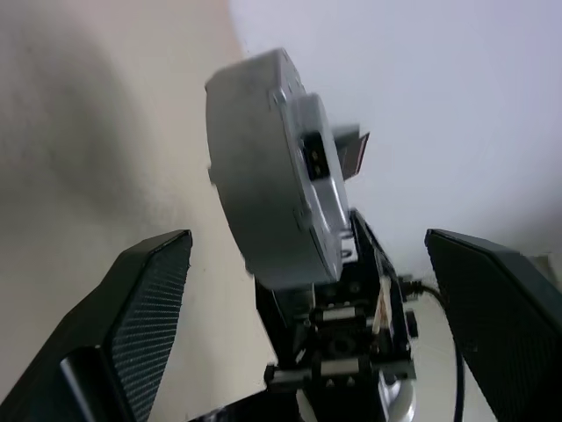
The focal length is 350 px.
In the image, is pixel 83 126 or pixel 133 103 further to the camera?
pixel 133 103

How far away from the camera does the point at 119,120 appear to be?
218mm

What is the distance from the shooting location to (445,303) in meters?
0.093

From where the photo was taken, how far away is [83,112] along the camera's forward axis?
182mm

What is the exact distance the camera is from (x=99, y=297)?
65 mm

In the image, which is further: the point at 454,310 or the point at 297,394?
the point at 297,394

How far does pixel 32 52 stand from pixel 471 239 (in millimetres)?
189

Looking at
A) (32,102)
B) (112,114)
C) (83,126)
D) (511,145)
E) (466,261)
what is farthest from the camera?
(511,145)

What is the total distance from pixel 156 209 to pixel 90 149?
2.96 inches

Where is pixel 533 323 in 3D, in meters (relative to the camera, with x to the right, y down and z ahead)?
(0.044, 0.020, 0.059)

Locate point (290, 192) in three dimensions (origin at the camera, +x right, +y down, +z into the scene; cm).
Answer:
(0.3, -0.5, 8.7)

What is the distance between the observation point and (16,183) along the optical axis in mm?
134

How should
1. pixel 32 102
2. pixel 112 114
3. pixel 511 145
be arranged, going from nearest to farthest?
pixel 32 102 → pixel 112 114 → pixel 511 145

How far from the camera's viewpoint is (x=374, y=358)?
0.150 metres

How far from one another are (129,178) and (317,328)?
0.480ft

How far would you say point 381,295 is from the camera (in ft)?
0.532

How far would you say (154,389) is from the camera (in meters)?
0.074

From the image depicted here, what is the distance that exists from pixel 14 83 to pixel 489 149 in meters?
0.933

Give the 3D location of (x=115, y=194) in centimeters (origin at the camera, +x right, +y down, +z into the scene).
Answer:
(-9.5, -1.0, 19.9)

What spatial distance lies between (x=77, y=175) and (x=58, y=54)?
0.060 m

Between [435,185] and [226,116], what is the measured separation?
35.69 inches

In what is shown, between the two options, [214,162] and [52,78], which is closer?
[214,162]

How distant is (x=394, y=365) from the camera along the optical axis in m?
0.150
